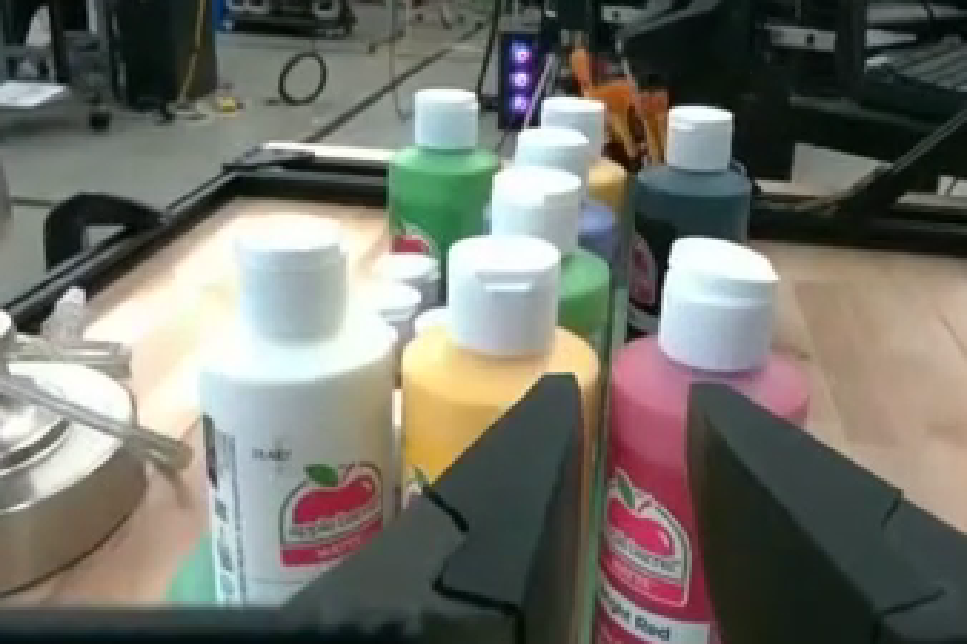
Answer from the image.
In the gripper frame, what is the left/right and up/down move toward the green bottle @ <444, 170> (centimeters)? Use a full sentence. To line the gripper up with the green bottle @ <444, 170> in its own frame, it should move 5.9 centimeters to the left and 5.0 centimeters down.
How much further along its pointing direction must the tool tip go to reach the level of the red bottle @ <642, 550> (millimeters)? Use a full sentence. Moving straight along its axis, the tool tip reaches the level of the red bottle @ <642, 550> after 93 millimeters.
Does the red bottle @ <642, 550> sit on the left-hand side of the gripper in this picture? Nope
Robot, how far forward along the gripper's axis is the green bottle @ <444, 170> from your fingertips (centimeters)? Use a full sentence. The forward offset of the green bottle @ <444, 170> from the gripper's fingertips along the tool axis is 30.4 centimeters.
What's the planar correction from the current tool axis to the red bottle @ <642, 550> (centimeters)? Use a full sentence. To center the red bottle @ <642, 550> on the tool axis, the gripper moves 1.2 centimeters to the right and 9.1 centimeters down.
